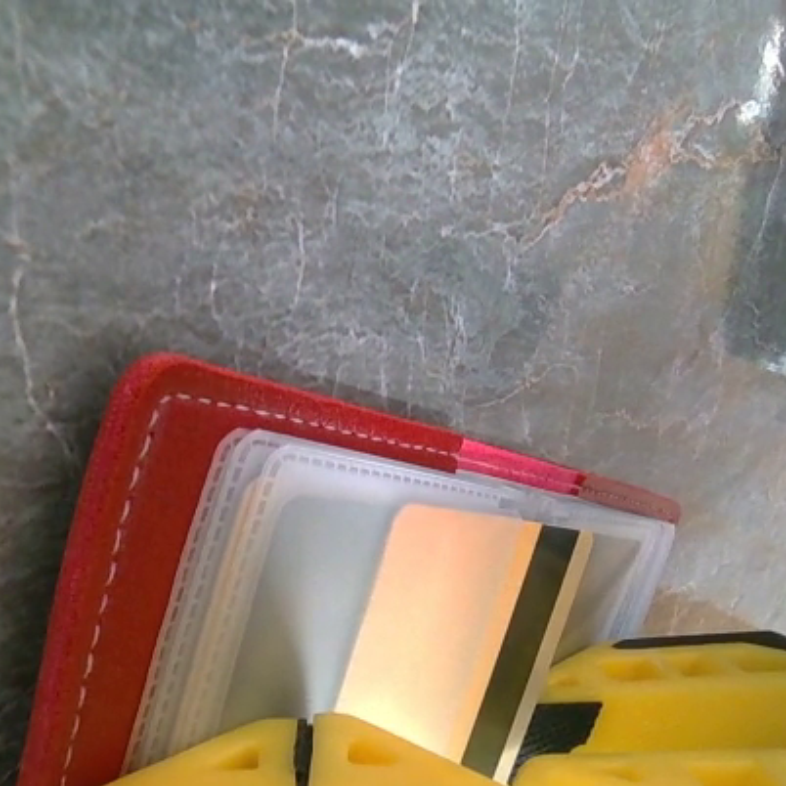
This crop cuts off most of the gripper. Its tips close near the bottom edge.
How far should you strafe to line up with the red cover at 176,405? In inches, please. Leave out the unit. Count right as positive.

-0.4

